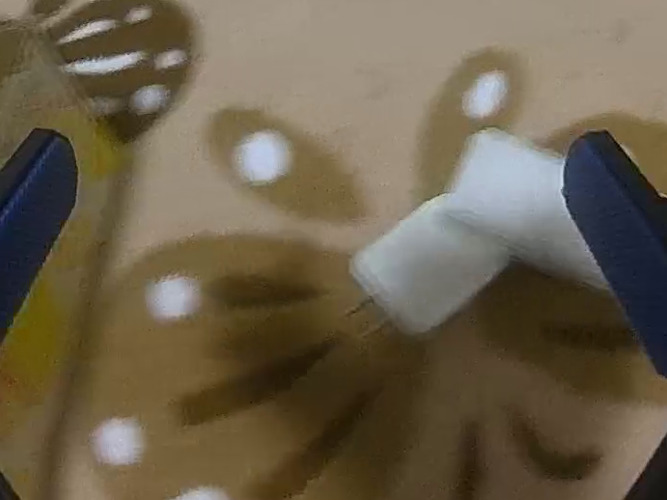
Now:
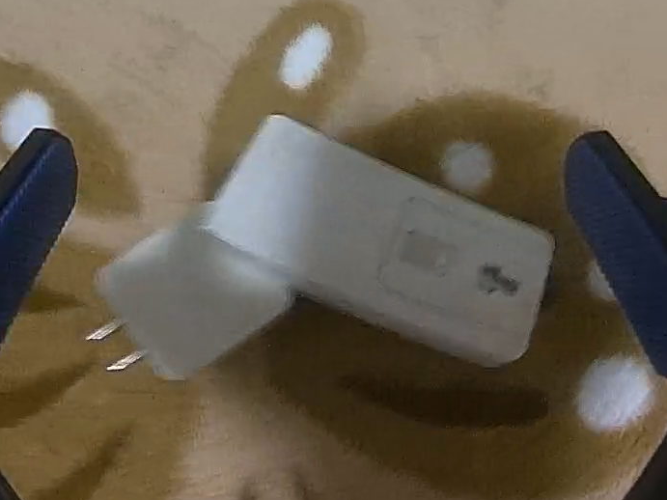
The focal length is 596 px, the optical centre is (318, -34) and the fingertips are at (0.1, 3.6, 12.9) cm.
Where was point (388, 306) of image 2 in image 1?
[583, 267]
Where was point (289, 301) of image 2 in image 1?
[507, 265]
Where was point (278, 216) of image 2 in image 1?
[500, 199]
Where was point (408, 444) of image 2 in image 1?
[593, 374]
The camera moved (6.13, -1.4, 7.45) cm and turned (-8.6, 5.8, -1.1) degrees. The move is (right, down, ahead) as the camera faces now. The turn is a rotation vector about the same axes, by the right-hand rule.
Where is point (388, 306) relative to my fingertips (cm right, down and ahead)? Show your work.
In image 1: (583, 267)
Lens distortion: too large to triangulate
Depth by eye ≈ 15.4 cm
Right of the camera ≈ 2.1 cm
Down from the camera ≈ 10.0 cm
From the fingertips = (right, down, depth) − fingertips = (2.1, 10.0, 15.4) − (0.1, 3.6, 12.9) = (2.0, 6.4, 2.5) cm
Between the fingers? no
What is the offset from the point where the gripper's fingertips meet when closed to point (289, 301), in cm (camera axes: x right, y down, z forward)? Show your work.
In image 1: (507, 265)
Lens distortion: large, but it mostly cancels out here
With the camera's turn undone = (507, 265) rotated by (8.6, -5.8, 1.1) degrees = (429, 157)
Disparity in y = 157 − 301 = -144 px
Pixels from centre = 157 − (-34) = 191 px
Depth = (focal length × move down − pixels from centre × move ahead) / disparity = (596 × (-1.4) − 191 × 7.45) / (-144) = (-834.4 − 1422.95) / (-144) = -2257.35 / (-144) = 15.7 cm
Right of the camera ≈ -0.9 cm
Down from the camera ≈ 10.0 cm
From the fingertips = (right, down, depth) − fingertips = (-0.9, 10.0, 15.7) − (0.1, 3.6, 12.9) = (-1.0, 6.4, 2.8) cm
Between the fingers? no
